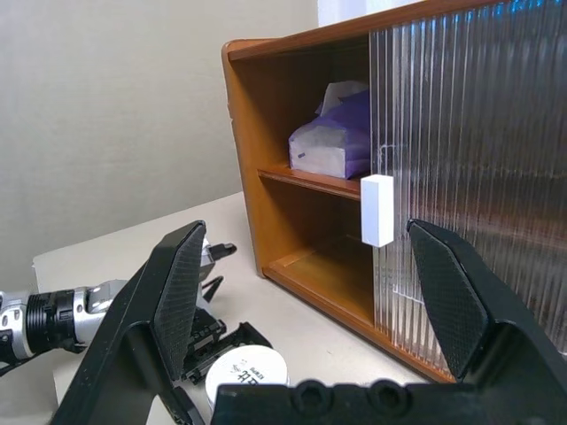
which is nearer, point <272, 100> or point <147, 409>
A) point <272, 100>
B) point <147, 409>
=> B
Could you estimate how far point <259, 144> is from the camera?
A) 0.432 m
B) 0.295 m
=> A
Which object has the greater depth, point <543, 150> or point <300, 397>?
A) point <300, 397>
B) point <543, 150>
=> B
which of point <469, 85> and point <395, 179> does the camera see from farther away
A) point <469, 85>
B) point <395, 179>
=> B
Estimate the true distance between point <395, 179> and point <147, 409>.
A) 0.150 m
B) 0.059 m
C) 0.094 m
D) 0.238 m
=> D
